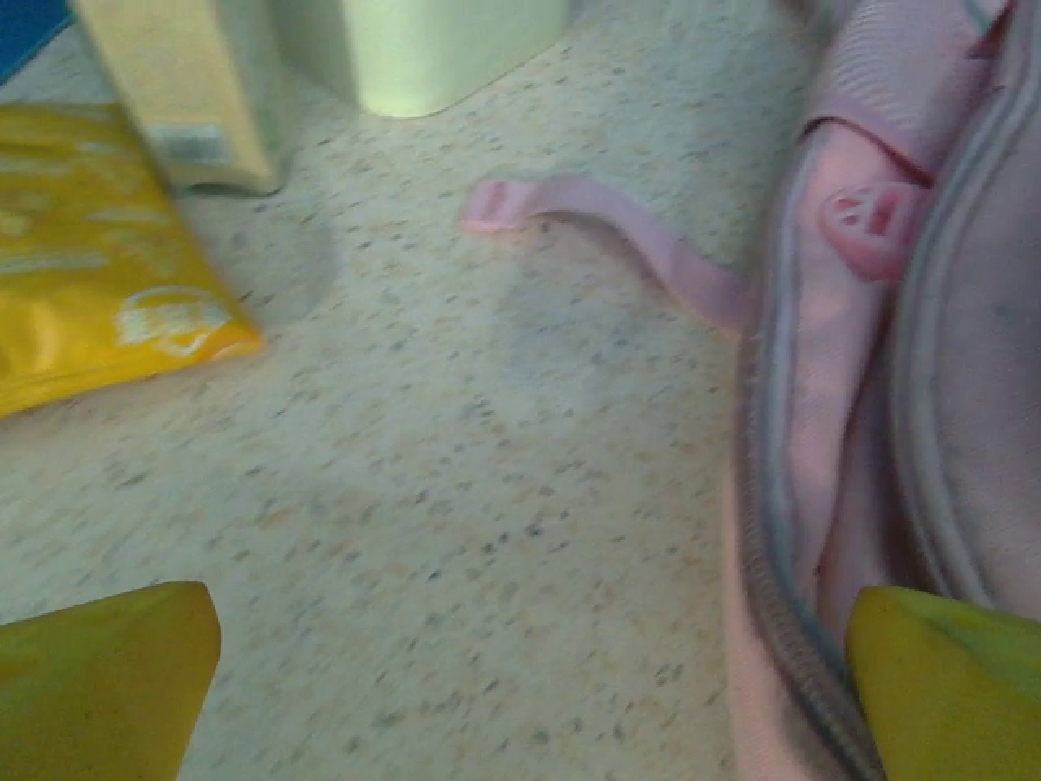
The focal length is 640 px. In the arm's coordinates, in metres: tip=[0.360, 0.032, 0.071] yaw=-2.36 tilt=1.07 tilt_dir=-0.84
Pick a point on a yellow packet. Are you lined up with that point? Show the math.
Yellow packet: pixel (98, 244)
Going straight down, the gripper lands at: (507, 689)
Error right in the picture ≈ -0.111 m
Error up in the picture ≈ 0.097 m
Picture right, in the arm's axes = (cos(yaw), sin(yaw)) = (cos(-2.36), sin(-2.36)) = (-0.710, -0.704)
Picture up, in the arm's axes = (-sin(yaw), cos(yaw)) = (0.704, -0.710)
Move = error right × picture right + error up × picture up = -0.111 × (-0.710, -0.704) + 0.097 × (0.704, -0.710) = (0.147, 0.009) m
New position = tip + move = (0.360, 0.032) + (0.147, 0.009) = (0.507, 0.041) m
Length of the move = √(0.147² + 0.009²) = 0.147 m
Lined up (within 0.02 m)? 0.147 ≥ 0.02, so no
